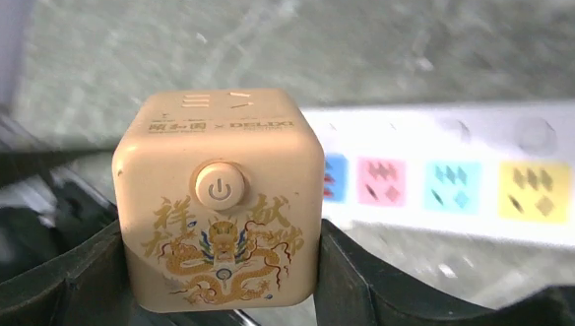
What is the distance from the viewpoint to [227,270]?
0.392 feet

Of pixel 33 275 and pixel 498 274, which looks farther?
pixel 498 274

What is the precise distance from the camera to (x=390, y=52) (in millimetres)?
316

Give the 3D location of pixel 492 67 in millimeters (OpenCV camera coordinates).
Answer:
(129, -60, 285)

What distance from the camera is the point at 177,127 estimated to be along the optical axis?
0.112 m

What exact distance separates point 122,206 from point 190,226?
0.019m

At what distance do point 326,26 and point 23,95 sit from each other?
0.463 m

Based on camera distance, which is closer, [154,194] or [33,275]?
[33,275]

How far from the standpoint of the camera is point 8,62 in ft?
1.883

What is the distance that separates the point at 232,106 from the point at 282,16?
25.1 centimetres

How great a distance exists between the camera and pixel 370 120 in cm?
29.4

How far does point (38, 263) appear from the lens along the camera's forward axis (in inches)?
14.17

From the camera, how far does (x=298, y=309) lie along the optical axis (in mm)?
362

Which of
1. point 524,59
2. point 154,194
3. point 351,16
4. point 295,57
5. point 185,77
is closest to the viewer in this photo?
point 154,194

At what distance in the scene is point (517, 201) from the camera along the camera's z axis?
254 millimetres

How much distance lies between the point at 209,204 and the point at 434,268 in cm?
24.0

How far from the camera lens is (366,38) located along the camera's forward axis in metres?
0.324

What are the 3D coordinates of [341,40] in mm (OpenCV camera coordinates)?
(40, -93, 334)

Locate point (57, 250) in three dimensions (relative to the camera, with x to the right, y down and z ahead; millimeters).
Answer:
(-229, 87, 402)

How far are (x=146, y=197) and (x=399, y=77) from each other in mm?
246

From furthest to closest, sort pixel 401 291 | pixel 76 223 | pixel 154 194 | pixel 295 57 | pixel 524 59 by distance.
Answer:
pixel 76 223 → pixel 295 57 → pixel 524 59 → pixel 154 194 → pixel 401 291

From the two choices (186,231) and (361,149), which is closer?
(186,231)

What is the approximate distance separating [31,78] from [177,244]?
565 millimetres
